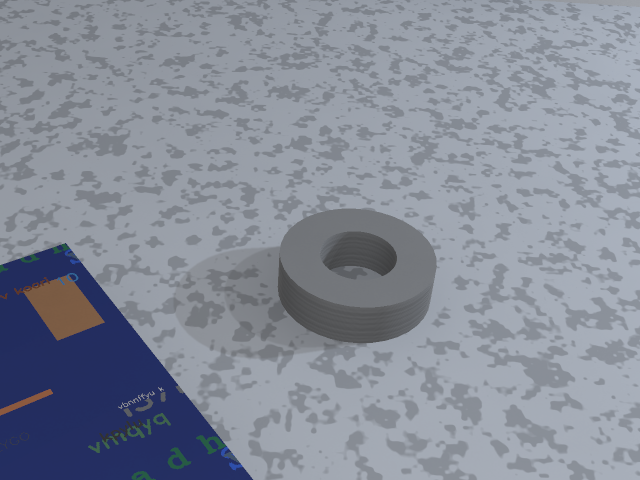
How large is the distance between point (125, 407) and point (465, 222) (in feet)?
0.640

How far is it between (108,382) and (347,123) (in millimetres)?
231

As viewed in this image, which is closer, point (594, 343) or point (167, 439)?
point (167, 439)

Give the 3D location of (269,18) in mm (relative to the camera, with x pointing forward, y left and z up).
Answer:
(611, 32, 141)

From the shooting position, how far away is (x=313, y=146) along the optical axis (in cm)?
49.4

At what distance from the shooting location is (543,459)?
34.0cm

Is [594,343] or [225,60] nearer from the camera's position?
[594,343]

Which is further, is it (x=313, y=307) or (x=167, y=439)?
(x=313, y=307)

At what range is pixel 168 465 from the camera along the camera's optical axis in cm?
30.6

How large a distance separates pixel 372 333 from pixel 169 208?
0.123m

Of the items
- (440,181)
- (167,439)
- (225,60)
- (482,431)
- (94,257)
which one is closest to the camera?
(167,439)

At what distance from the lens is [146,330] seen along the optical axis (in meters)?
0.378

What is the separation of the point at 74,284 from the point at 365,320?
0.114 m

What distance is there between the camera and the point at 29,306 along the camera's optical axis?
1.183ft

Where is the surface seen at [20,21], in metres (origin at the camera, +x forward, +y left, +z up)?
(0.584, 0.182, 0.133)

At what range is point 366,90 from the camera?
545 mm

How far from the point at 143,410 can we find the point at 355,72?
0.295 meters

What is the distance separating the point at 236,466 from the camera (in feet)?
1.011

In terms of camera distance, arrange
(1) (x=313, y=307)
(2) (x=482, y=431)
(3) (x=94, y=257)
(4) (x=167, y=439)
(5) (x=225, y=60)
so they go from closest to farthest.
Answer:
1. (4) (x=167, y=439)
2. (2) (x=482, y=431)
3. (1) (x=313, y=307)
4. (3) (x=94, y=257)
5. (5) (x=225, y=60)

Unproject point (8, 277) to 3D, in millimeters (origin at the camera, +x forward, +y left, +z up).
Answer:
(373, 121, -15)

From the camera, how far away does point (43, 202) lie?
44.0 cm

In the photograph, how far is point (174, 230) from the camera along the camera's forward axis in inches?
16.94

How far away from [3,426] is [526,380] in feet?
0.631
